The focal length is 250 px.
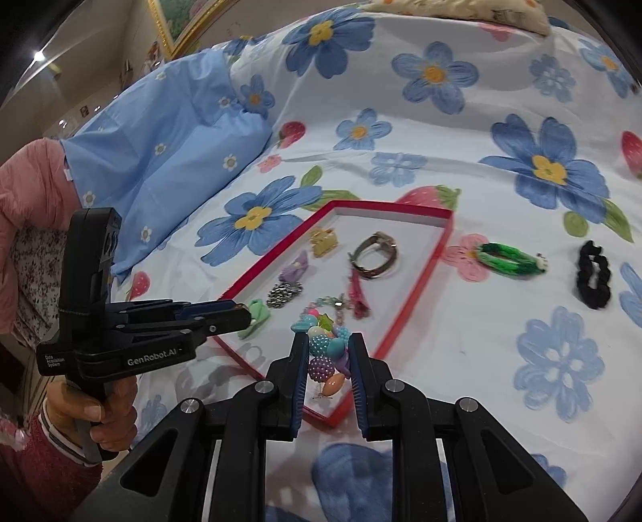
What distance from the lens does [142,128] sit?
0.54 m

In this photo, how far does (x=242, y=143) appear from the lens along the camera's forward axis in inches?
25.22

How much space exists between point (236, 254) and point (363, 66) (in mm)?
499

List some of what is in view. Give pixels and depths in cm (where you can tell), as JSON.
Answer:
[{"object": "blue pillow", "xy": [160, 149], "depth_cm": 62.0}, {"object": "chunky multicoloured bead bracelet", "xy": [325, 349]}]

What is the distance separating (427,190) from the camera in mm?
367

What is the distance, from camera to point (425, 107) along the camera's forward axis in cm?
40.5

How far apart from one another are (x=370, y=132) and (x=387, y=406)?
571mm

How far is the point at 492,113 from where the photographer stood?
1.081ft

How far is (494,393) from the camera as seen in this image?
148 mm

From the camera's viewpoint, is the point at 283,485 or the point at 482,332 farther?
the point at 482,332

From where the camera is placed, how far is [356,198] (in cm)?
43.7

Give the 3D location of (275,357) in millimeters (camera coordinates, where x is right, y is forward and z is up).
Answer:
(-52, 241, -83)

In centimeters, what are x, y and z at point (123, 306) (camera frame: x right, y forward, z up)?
(-18.4, 16.9, -2.8)

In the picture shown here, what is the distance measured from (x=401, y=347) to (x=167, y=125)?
93.8cm

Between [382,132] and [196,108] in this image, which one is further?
[196,108]

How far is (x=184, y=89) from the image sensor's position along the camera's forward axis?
1.969 ft

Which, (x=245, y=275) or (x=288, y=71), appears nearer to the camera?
(x=245, y=275)

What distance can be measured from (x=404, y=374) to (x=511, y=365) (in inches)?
3.88
